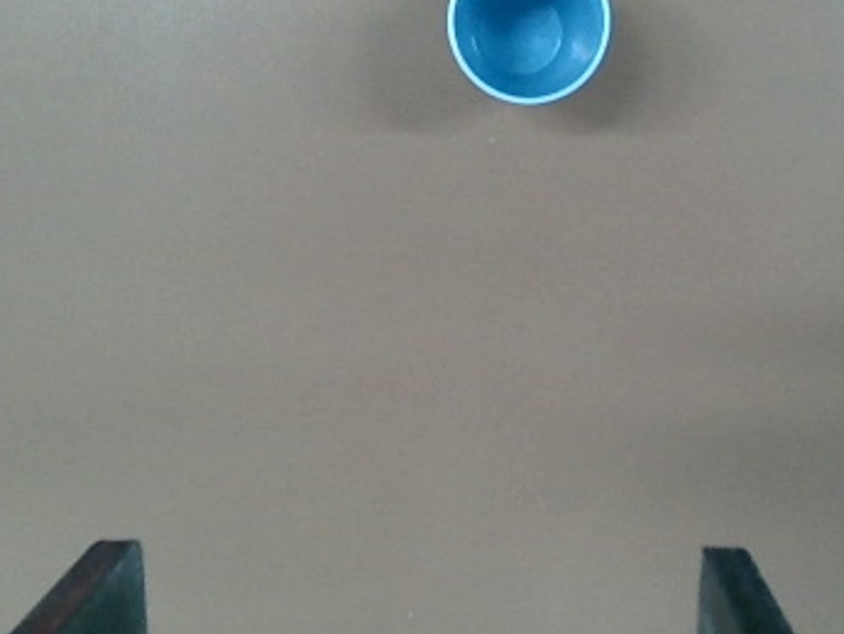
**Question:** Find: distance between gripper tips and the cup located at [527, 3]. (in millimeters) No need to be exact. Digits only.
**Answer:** 431

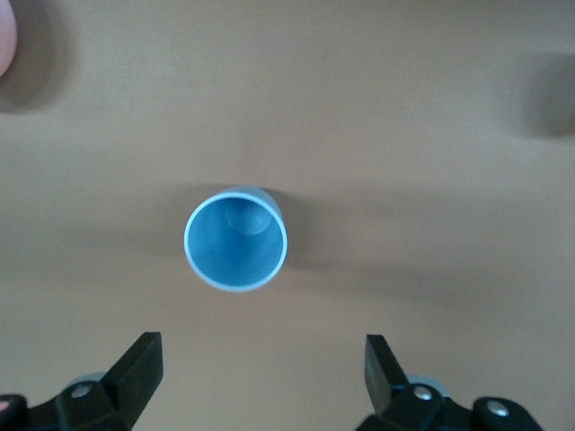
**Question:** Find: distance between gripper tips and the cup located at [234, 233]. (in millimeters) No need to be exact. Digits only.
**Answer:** 208

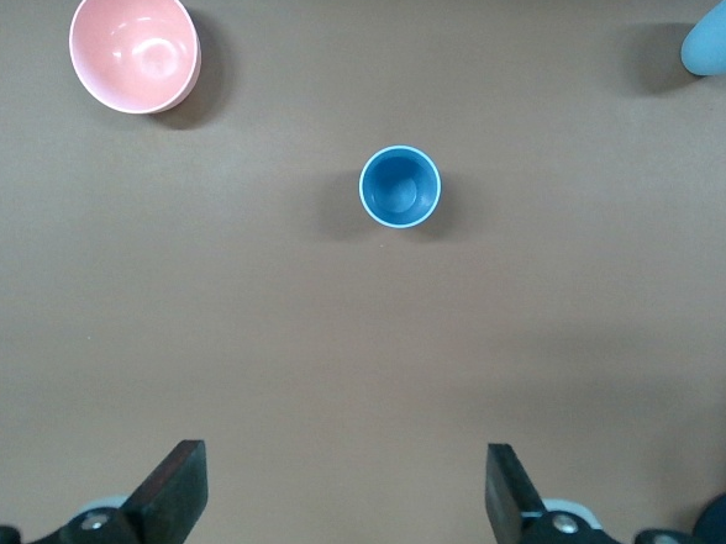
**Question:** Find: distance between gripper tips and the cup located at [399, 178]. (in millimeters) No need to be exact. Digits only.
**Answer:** 430

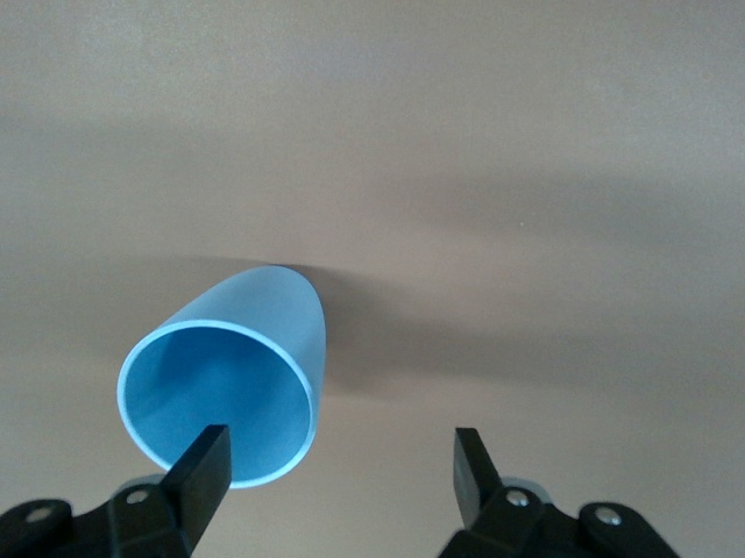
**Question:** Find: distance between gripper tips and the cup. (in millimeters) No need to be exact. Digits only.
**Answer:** 98

